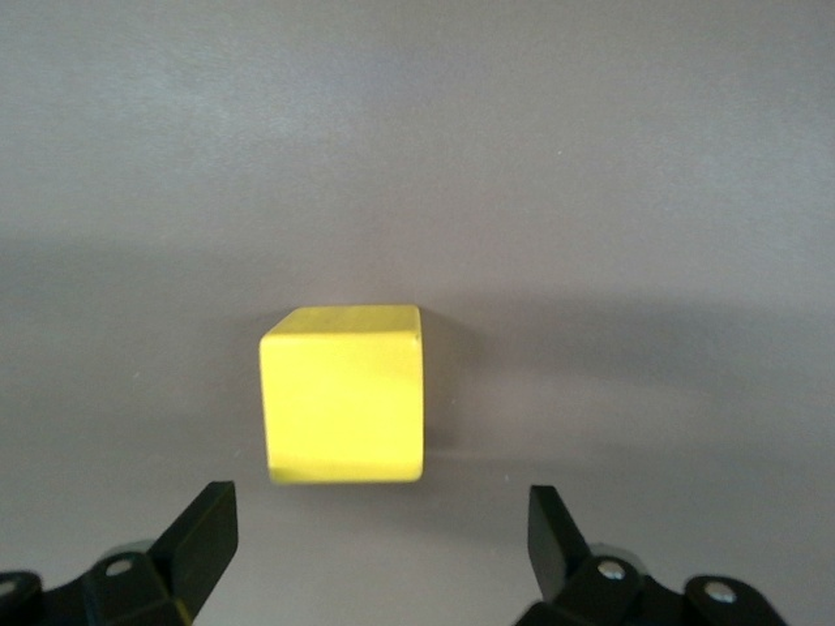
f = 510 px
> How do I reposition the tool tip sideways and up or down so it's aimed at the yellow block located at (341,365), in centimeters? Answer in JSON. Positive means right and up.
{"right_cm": -1.4, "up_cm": 4.5}
